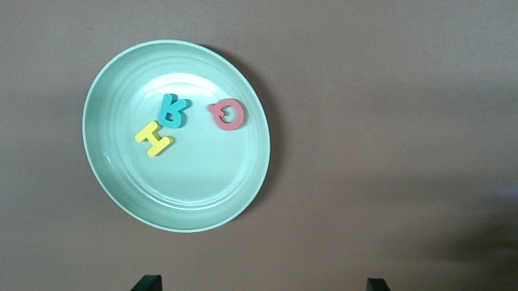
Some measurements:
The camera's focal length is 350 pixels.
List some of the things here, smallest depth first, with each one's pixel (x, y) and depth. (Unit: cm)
- pink letter: [217, 111]; 35.2 cm
- blue letter: [171, 115]; 36.5 cm
- yellow letter: [149, 133]; 36.6 cm
- mint green plate: [210, 174]; 37.7 cm

